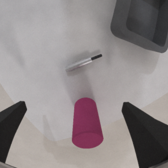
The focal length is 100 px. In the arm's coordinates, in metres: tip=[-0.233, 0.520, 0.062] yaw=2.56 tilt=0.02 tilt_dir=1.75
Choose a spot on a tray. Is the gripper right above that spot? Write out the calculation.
Tray: at (144, 23)
Going straight down, the gripper lands at: (74, 89)
Error right in the image ≈ 0.095 m
Error up in the image ≈ 0.099 m
Image right, in the arm's axes = (cos(yaw), sin(yaw)) = (cos(2.56), sin(2.56)) = (-0.836, 0.549)
Image up, in the arm's axes = (-sin(yaw), cos(yaw)) = (-0.549, -0.836)
Move = error right · image right + error up · image up = 0.095 · (-0.836, 0.549) + 0.099 · (-0.549, -0.836) = (-0.134, -0.031) m
Goal = tip + move = (-0.233, 0.520) + (-0.134, -0.031) = (-0.367, 0.489) m
Length of the move = √((-0.134)² + (-0.031)²) = 0.138 m
Lined up (within 0.02 m)? 0.138 ≥ 0.02, so no
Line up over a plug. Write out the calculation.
Plug: at (81, 63)
Going straight down, the gripper lands at: (74, 89)
Error right in the image ≈ 0.010 m
Error up in the image ≈ 0.040 m
Image right, in the arm's axes = (cos(yaw), sin(yaw)) = (cos(2.56), sin(2.56)) = (-0.836, 0.549)
Image up, in the arm's axes = (-sin(yaw), cos(yaw)) = (-0.549, -0.836)
Move = error right · image right + error up · image up = 0.010 · (-0.836, 0.549) + 0.040 · (-0.549, -0.836) = (-0.030, -0.028) m
Goal = tip + move = (-0.233, 0.520) + (-0.030, -0.028) = (-0.263, 0.492) m
Length of the move = √((-0.030)² + (-0.028)²) = 0.041 m
Lined up before moving (within 0.02 m)? 0.041 ≥ 0.02, so no
